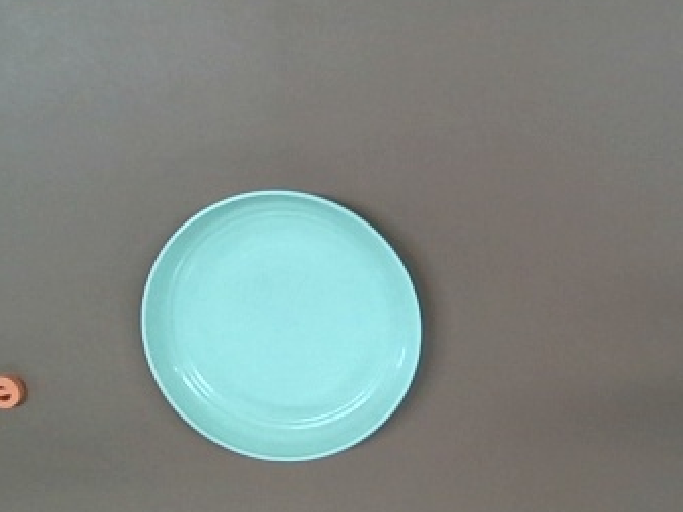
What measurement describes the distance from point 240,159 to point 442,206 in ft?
0.477

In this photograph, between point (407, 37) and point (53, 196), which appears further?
point (53, 196)

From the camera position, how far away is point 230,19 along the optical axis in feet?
1.808

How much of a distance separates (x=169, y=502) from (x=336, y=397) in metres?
0.163

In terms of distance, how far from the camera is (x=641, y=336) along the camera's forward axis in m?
0.555

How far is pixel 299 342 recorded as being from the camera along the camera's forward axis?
1.910 ft

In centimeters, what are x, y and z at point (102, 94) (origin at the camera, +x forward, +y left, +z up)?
(57.0, 16.5, 11.2)

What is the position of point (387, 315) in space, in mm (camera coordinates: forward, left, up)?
(565, -33, -43)

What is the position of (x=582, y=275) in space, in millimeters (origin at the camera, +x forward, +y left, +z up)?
(552, -173, -14)

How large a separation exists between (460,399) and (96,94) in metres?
0.339

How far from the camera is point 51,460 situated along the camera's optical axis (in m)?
0.626

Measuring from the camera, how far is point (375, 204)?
56.1cm

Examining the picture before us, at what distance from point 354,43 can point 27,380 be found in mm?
353

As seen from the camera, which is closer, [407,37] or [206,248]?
[407,37]

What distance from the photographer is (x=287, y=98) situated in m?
0.556

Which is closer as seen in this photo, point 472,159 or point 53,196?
point 472,159

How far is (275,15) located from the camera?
0.547 metres

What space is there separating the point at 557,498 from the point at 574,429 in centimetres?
5.8

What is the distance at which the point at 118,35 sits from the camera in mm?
562

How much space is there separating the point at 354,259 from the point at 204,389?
15.0cm

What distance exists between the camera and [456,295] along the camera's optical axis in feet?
1.856
